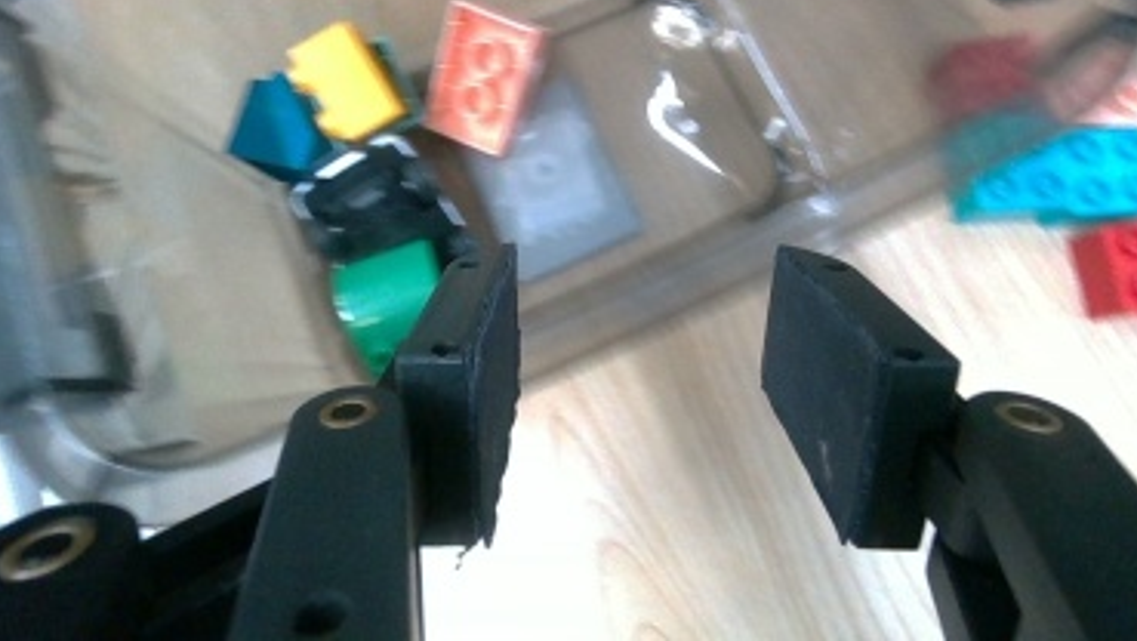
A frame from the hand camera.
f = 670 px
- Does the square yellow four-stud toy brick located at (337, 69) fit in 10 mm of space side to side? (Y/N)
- N
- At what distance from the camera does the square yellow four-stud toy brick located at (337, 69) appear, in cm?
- ~20.7 cm
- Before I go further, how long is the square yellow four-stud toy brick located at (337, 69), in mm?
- ~34 mm
